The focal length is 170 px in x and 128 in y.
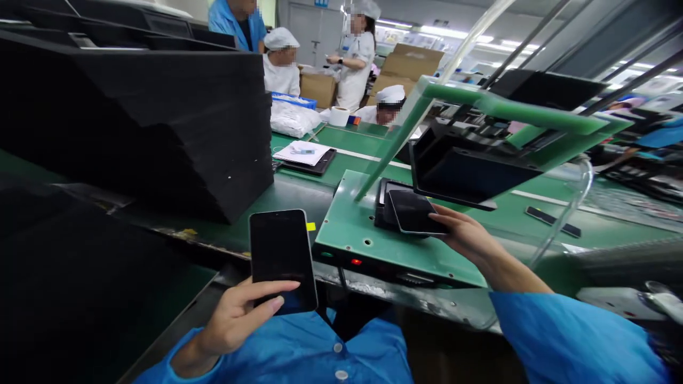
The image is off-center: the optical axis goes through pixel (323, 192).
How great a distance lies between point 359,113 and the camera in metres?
1.369

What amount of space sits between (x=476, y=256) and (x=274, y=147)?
74.0 cm

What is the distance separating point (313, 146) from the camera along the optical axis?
73.4 centimetres

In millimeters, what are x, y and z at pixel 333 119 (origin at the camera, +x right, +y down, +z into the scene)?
(62, -607, 1043)

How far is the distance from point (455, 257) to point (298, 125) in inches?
31.79

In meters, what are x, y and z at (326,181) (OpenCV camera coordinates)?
(0.010, -0.055, 0.602)

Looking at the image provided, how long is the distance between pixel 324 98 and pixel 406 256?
2.030m

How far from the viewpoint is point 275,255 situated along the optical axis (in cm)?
21.6

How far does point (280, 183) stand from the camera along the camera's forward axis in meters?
0.553

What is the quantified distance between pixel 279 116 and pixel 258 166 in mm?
534

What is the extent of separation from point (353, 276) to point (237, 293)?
0.837 ft

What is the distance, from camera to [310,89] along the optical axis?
5.291 ft

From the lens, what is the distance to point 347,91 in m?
1.800

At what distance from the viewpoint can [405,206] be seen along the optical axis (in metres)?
0.352

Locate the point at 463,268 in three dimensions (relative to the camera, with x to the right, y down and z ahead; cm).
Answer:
(24.8, 17.8, 29.3)

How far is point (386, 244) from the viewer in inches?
12.19

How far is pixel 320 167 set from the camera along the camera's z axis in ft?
2.071

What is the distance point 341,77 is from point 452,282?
233.2 centimetres
